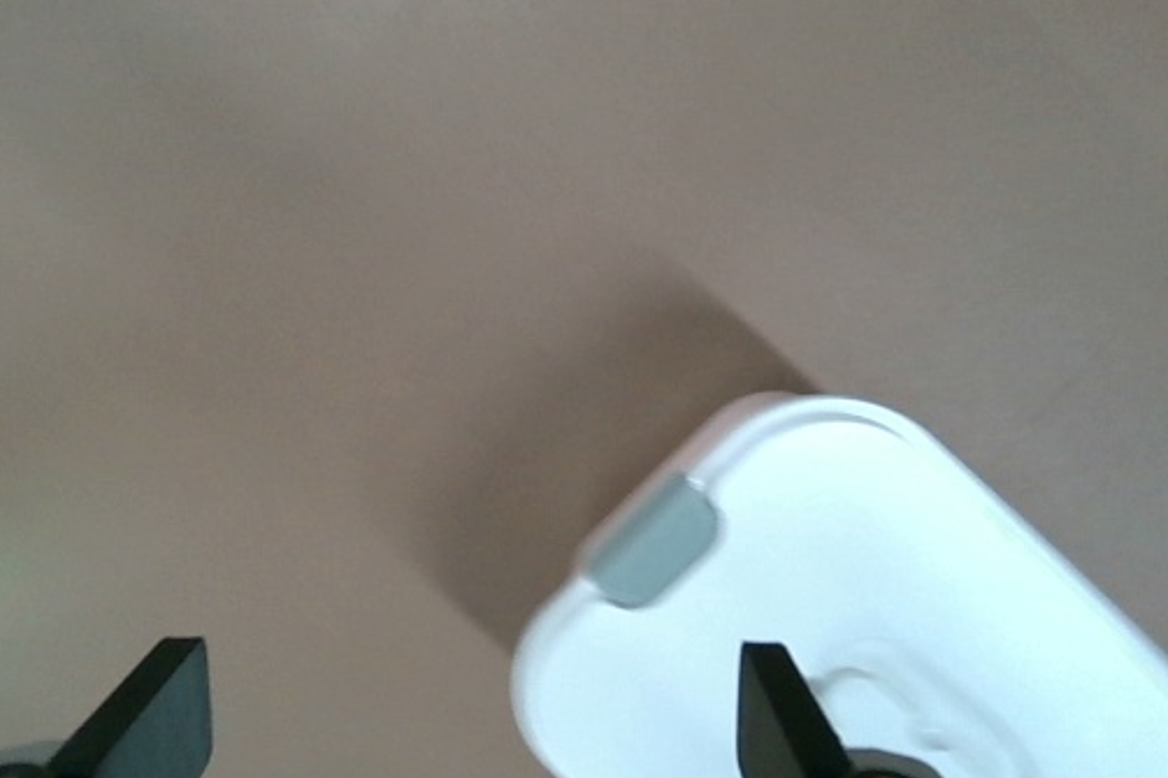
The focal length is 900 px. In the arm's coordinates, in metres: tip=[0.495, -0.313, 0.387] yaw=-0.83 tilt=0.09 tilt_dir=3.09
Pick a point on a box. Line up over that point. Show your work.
Box: at (941, 570)
Spot straight below the gripper: (553, 355)
Gap right in the picture: about 0.176 m
Gap up in the picture: about -0.074 m
Picture right, in the arm's axes = (cos(yaw), sin(yaw)) = (cos(-0.83), sin(-0.83)) = (0.675, -0.738)
Picture up, in the arm's axes = (-sin(yaw), cos(yaw)) = (0.738, 0.675)
Move = gap right * picture right + gap up * picture up = 0.176 * (0.675, -0.738) + (-0.074) * (0.738, 0.675) = (0.064, -0.180) m
New position = tip + move = (0.495, -0.313) + (0.064, -0.180) = (0.559, -0.493) m
Length of the move = sqrt(0.064^2 + (-0.180)^2) = 0.191 m
Lined up before moving (within 0.02 m)? 0.191 >= 0.02, so no
